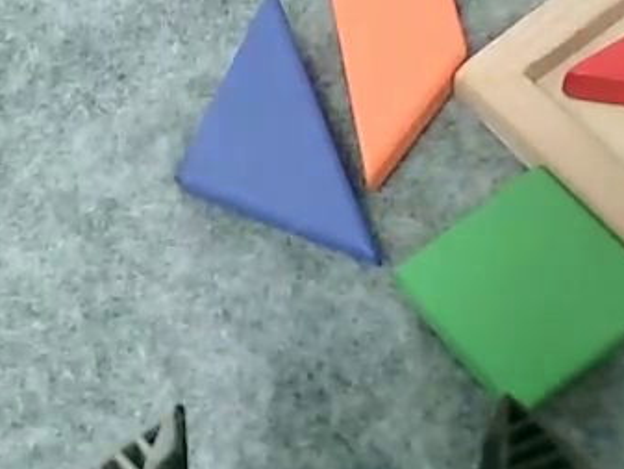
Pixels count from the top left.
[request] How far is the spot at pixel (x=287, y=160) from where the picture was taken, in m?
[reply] 0.173 meters.
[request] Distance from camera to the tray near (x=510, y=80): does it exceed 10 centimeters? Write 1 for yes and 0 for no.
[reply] 1
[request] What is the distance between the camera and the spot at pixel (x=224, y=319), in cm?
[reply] 17.1 centimeters.
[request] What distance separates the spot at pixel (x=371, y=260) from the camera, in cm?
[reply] 16.4 centimeters.
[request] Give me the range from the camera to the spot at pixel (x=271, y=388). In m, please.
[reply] 0.164 meters.
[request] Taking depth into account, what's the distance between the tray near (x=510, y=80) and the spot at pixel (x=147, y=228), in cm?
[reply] 8.2 centimeters.
